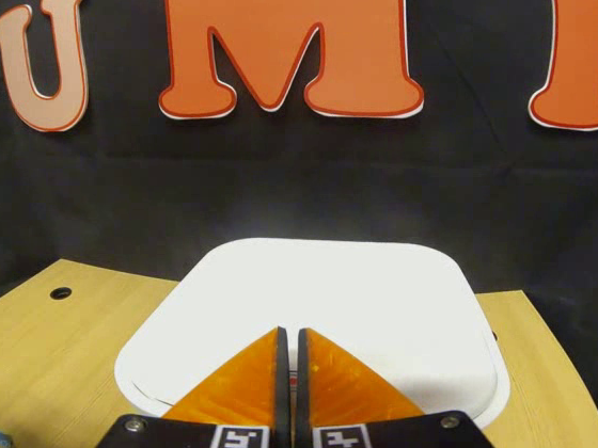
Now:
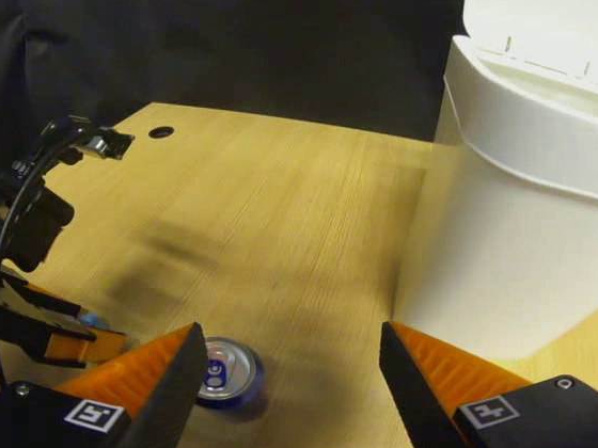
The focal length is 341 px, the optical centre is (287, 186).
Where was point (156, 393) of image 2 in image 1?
on the gripper
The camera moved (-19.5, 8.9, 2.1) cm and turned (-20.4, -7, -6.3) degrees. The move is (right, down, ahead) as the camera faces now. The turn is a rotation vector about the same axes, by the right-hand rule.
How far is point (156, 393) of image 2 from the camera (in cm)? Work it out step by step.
In image 1: it moves with the camera, so can't triangulate
Depth by eye ≈ 7.9 cm
